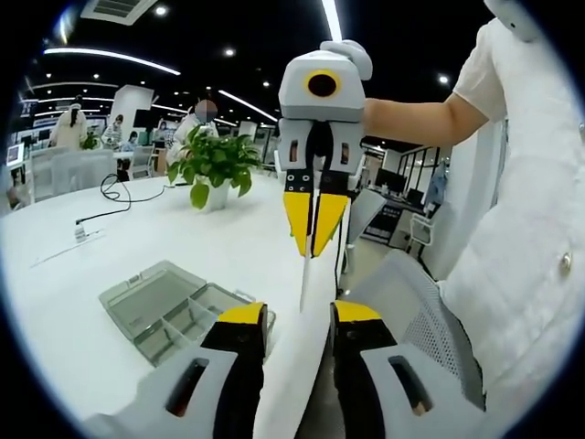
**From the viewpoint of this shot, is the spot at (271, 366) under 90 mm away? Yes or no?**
No

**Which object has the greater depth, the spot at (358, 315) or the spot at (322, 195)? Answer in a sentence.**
The spot at (322, 195) is further.

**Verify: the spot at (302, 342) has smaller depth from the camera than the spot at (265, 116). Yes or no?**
Yes

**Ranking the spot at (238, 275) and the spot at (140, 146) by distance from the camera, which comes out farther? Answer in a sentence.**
The spot at (140, 146) is more distant.

